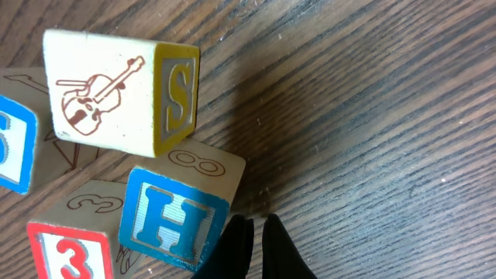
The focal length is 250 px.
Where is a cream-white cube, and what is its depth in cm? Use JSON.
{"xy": [101, 97], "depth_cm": 6.4}
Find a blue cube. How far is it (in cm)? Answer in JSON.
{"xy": [14, 143], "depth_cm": 7.3}
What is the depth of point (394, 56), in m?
0.079
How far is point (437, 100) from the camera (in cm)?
8.1
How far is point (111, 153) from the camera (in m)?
0.105
